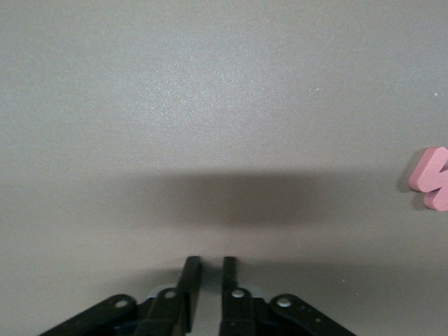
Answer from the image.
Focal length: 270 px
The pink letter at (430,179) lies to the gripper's right.
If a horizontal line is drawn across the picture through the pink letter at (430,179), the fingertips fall below it.
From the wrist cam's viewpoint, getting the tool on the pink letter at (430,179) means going up.
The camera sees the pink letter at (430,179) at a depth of 14.1 cm.
